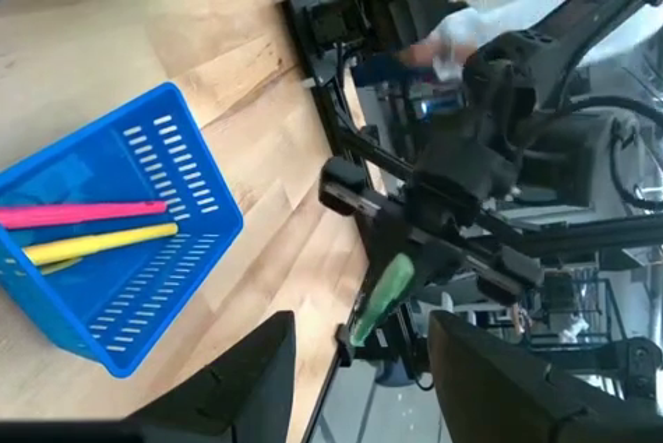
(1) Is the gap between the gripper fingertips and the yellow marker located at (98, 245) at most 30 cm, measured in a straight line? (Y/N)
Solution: Y.
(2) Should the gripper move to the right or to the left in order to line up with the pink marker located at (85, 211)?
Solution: left
